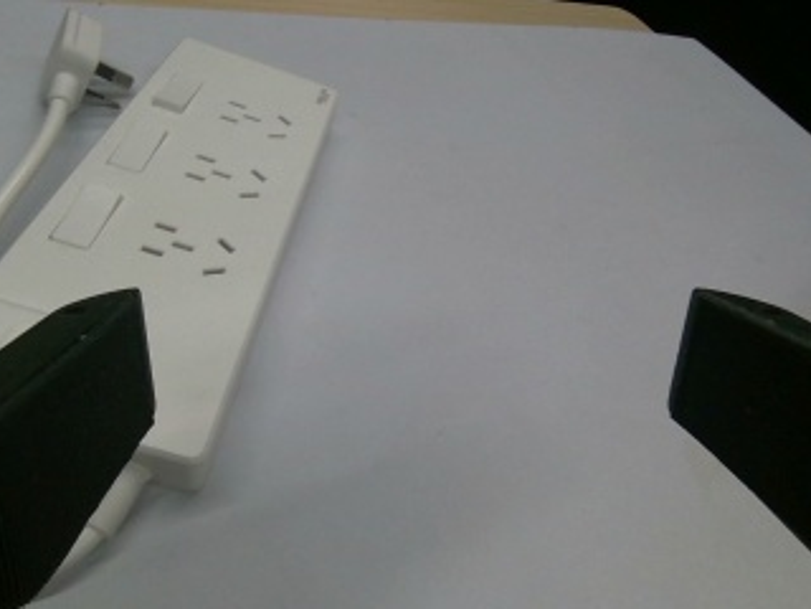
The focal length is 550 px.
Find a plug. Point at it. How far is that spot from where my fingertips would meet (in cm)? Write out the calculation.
Where the fingertips would meet: pixel (424, 314), depth ≈ 11.2 cm
Plug: pixel (84, 82), depth ≈ 25.0 cm
Forward = object depth − fingertip depth = 25.0 − 11.2 = 13.8 cm
Right of the fingertips ≈ -14.3 cm
Down from the fingertips ≈ -10.4 cm
Straight-line distance = √(forward² + right² + down²) = √(13.8² + (-14.3)² + (-10.4)²) = 22.4 cm
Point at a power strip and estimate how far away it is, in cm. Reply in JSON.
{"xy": [168, 216], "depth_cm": 21.2}
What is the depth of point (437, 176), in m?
0.315
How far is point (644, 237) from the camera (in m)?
0.340
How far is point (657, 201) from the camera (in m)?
0.369
